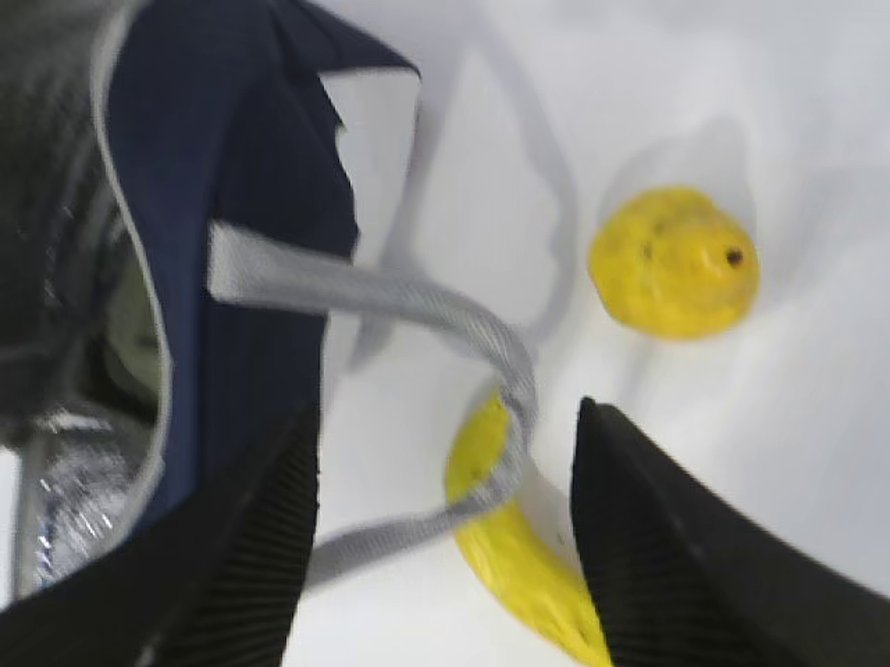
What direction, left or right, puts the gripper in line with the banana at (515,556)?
right
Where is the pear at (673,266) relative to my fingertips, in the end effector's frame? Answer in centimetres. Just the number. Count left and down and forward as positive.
[-9.5, 2.4, 15.3]
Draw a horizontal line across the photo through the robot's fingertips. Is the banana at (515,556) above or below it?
below
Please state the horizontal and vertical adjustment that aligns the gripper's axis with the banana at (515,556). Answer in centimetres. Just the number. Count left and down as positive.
[-3.5, 15.7]
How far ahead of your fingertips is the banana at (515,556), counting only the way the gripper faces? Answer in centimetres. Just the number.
13.5
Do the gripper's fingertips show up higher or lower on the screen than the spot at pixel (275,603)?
higher
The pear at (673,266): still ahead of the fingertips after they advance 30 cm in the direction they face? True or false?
false
